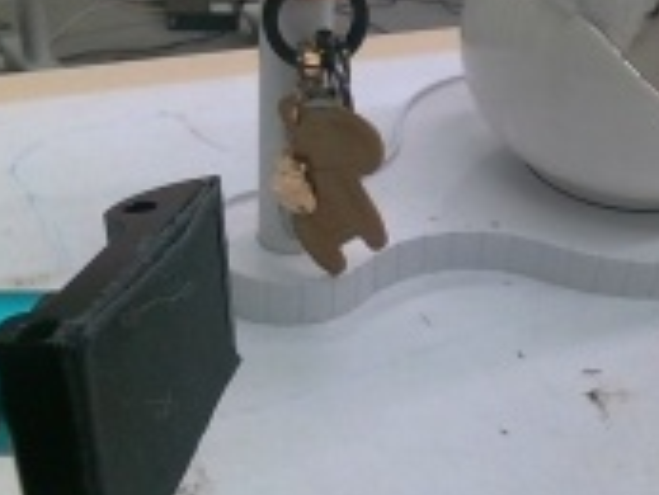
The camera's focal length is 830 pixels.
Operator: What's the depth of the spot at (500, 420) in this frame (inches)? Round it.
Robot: 9 in
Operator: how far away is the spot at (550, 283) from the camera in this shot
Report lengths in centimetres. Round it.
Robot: 28 cm
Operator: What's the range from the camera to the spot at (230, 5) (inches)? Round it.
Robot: 86 in
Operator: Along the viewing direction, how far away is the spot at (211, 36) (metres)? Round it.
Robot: 2.15 m
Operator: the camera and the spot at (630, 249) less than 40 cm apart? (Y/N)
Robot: Y
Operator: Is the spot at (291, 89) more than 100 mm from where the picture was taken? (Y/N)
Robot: Y
